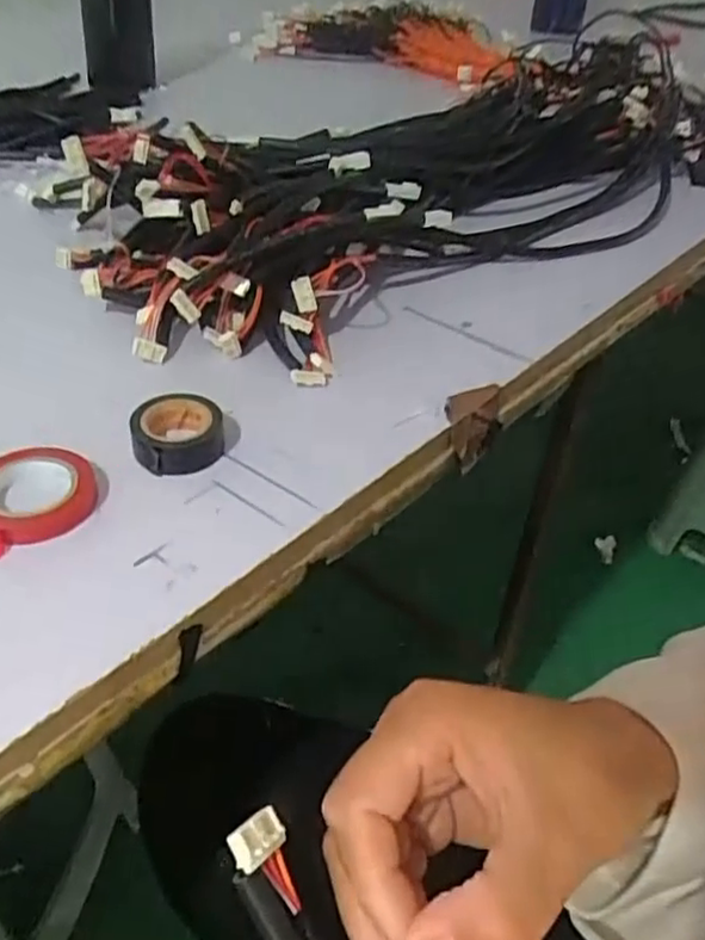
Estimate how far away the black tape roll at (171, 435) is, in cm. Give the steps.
Edges: (130, 433), (224, 433)
Real size ≈ 4.9 cm
Apparent size = 224 − 130 = 94 px
Focal length ≈ 780 px
Depth = focal length × real size ÷ apparent size = 780 × 4.9 ÷ 94 = 40.7 cm
